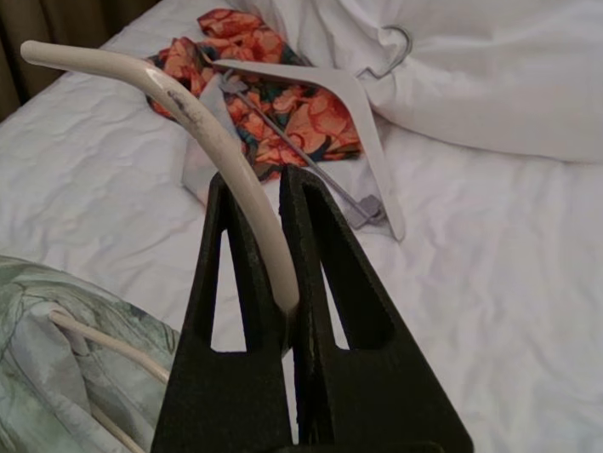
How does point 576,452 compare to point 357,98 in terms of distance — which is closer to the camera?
point 576,452

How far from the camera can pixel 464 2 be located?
2.455 ft

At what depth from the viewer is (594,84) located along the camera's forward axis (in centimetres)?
74.1

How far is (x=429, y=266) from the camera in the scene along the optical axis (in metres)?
0.699

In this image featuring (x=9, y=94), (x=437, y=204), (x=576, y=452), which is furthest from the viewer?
(x=9, y=94)

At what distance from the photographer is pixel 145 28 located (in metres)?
1.020

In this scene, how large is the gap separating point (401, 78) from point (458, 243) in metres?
0.244

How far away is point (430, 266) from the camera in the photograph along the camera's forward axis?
69.9cm

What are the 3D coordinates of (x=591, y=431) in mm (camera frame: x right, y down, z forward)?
(272, 194, 570)

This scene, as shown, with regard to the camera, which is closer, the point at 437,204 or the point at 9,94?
the point at 437,204

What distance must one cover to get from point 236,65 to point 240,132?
14.4 cm

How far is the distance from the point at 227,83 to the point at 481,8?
0.379m

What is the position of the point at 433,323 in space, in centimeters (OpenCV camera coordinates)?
(14.4, 10.8, 64.5)

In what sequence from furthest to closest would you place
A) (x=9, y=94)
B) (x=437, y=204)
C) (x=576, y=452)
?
(x=9, y=94) > (x=437, y=204) > (x=576, y=452)

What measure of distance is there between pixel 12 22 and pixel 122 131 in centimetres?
75.1

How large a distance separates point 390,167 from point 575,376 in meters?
0.350

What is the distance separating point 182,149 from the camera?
0.808 metres

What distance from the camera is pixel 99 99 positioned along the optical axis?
87.9 cm

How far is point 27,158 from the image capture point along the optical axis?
778mm

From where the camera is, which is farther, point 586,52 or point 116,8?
point 116,8

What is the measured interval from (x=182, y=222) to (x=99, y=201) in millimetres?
127

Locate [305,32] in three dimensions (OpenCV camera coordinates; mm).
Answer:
(4, -311, 876)

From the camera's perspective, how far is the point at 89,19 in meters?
1.498
